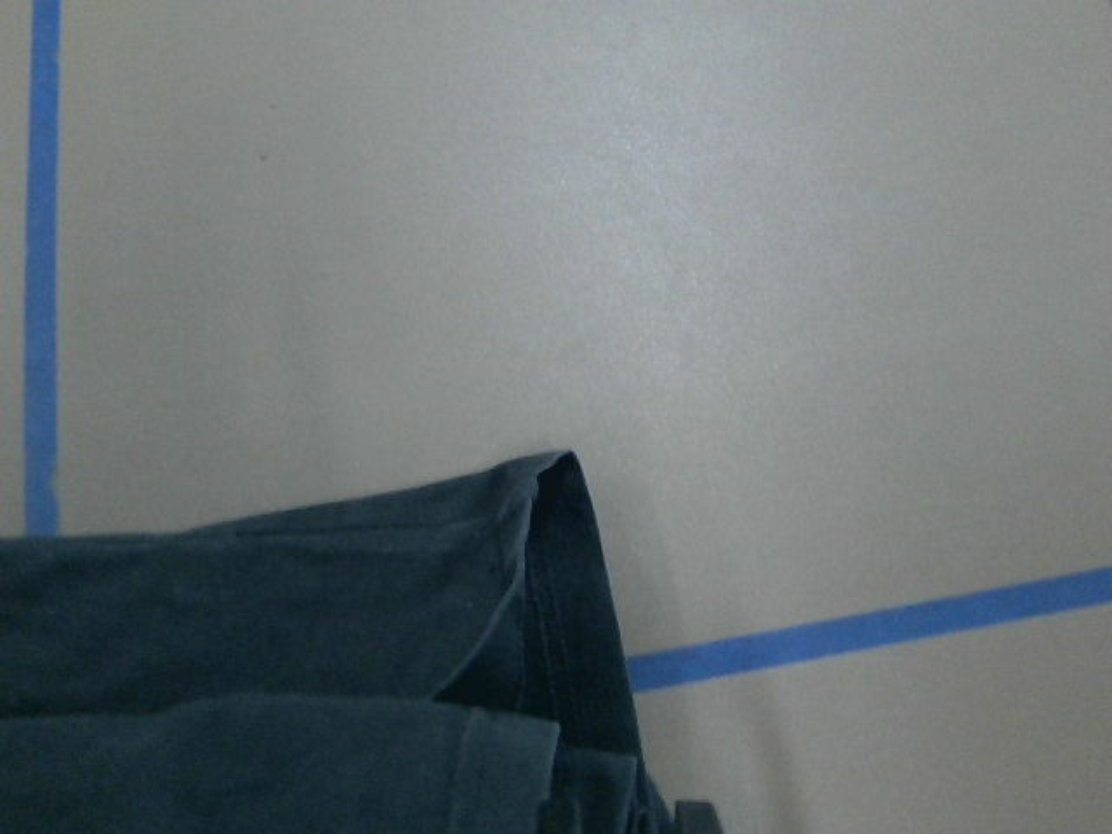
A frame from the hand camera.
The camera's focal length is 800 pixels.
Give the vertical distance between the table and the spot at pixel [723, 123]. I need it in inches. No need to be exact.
0 inches

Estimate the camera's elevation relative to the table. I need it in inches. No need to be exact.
9 inches

